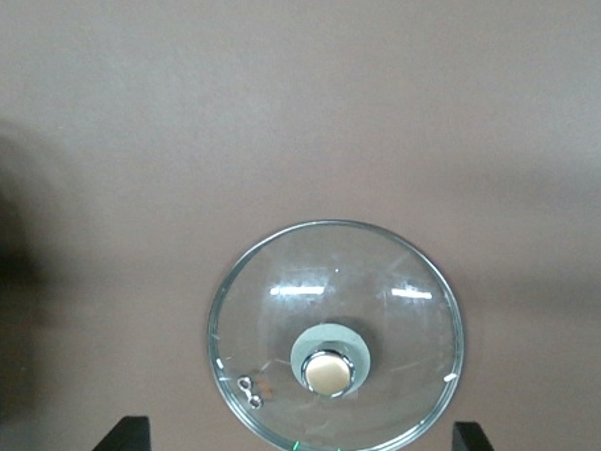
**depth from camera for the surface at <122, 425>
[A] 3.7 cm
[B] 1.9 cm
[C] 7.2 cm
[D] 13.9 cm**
D

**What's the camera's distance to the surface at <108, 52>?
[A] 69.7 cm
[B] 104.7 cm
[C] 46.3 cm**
C

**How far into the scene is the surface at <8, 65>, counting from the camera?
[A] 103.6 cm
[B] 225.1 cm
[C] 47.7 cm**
C

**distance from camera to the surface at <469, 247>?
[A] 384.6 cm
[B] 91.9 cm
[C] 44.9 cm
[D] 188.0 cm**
C

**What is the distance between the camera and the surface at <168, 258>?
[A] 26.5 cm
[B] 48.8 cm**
B

